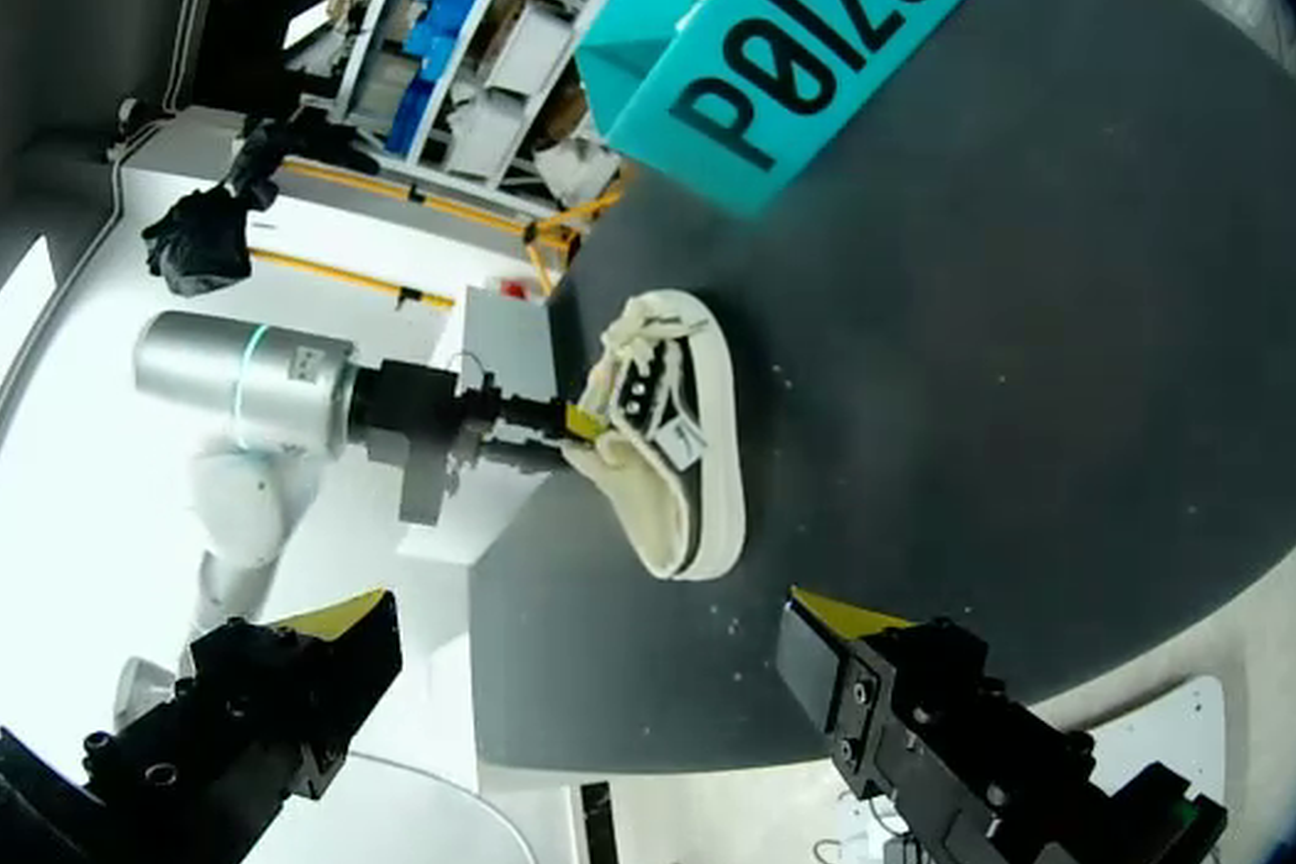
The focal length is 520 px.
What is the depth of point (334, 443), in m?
0.350
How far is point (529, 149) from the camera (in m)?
2.546
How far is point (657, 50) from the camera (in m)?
0.510
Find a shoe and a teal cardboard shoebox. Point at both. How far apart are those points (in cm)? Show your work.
Shoe: pixel (665, 460), depth ~ 36.7 cm
Teal cardboard shoebox: pixel (685, 109), depth ~ 32.8 cm
Offset across the image ~ 25.4 cm
Depth offset = 36.7 - 32.8 = 3.9 cm
Total distance = sqrt(offset across the image**2 + depth offset**2) = sqrt(25.4**2 + 3.9**2) = 25.7 cm
